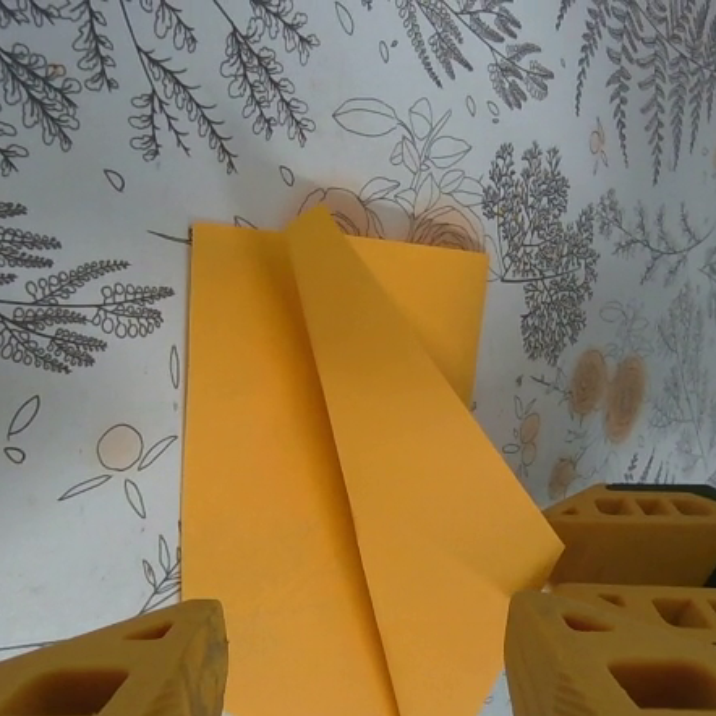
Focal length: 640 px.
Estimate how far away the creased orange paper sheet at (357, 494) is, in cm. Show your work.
Actual size ≈ 7.8 cm
Endpoints: (185, 494), (524, 494)
Size in pixels = 524 - 185 = 339 px
Depth = focal length · actual size / size in pixels = 640 · 7.8 / 339 = 14.7 cm
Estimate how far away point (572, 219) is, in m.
0.220
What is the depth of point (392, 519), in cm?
15.1
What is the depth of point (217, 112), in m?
0.121
